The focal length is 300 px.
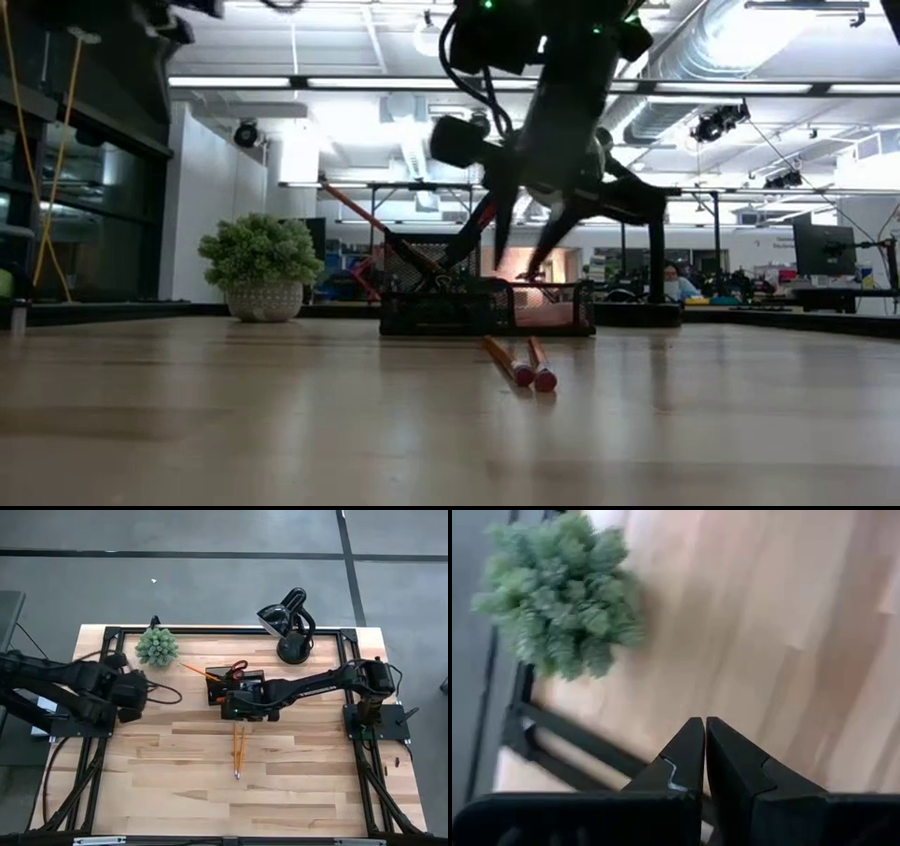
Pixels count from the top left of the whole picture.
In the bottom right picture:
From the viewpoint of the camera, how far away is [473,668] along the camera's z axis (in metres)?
1.965

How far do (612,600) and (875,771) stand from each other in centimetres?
26.4

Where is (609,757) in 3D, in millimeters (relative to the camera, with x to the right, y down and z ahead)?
(-82, 97, 372)

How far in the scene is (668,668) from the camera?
1.109 ft

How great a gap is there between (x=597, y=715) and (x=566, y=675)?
120 mm

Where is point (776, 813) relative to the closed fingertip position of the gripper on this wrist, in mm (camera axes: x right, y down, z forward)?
(4, 2, -60)

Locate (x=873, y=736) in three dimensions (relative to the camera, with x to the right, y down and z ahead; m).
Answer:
(0.170, 0.050, 0.254)

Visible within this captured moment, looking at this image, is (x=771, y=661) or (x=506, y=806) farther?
(x=771, y=661)

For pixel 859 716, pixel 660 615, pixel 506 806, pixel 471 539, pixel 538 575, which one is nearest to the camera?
pixel 506 806

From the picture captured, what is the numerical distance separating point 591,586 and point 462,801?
256.6 cm

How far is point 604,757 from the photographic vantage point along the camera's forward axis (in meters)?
0.375

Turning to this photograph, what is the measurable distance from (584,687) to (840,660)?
297 mm

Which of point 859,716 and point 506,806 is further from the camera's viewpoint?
point 859,716

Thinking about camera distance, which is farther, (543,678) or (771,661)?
(543,678)

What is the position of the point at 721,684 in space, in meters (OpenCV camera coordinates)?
(0.047, 0.006, 0.312)

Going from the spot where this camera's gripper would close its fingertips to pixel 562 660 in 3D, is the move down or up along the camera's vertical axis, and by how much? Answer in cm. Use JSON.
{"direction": "up", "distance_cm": 3.5}

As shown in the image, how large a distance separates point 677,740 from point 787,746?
23.5 cm

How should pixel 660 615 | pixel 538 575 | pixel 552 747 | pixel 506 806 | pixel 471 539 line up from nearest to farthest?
pixel 506 806 → pixel 538 575 → pixel 660 615 → pixel 552 747 → pixel 471 539

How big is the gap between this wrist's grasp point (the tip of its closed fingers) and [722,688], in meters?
0.206

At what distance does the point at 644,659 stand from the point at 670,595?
7.8 centimetres

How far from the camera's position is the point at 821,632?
26.6 cm

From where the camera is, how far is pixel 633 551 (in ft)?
1.139

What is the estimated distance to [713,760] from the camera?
88 millimetres

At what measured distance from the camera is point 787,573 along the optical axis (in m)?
0.276

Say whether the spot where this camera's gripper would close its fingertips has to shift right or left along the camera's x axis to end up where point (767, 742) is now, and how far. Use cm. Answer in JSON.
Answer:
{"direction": "right", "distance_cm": 7.8}

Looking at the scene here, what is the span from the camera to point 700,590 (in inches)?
12.38

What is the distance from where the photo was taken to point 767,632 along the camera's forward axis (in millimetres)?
287
